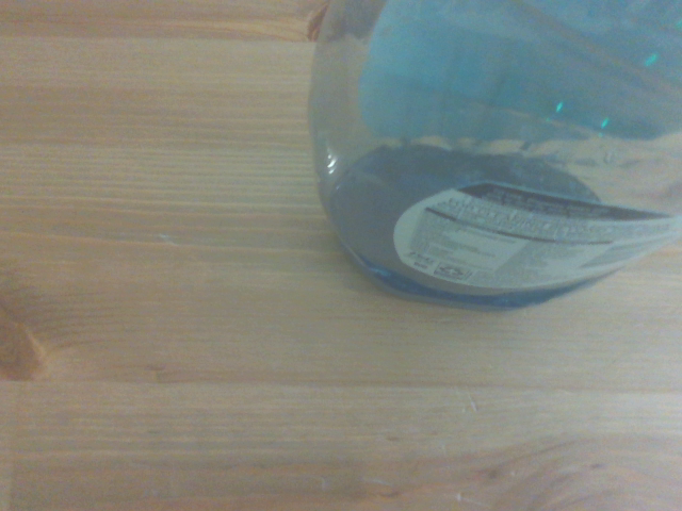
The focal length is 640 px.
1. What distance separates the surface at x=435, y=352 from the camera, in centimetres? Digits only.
24
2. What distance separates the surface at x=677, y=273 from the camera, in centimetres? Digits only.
25
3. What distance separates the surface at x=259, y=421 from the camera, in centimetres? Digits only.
24
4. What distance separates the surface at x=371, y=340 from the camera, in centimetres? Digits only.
24
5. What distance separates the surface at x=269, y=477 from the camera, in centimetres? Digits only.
24
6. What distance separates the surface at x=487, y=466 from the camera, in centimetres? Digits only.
24
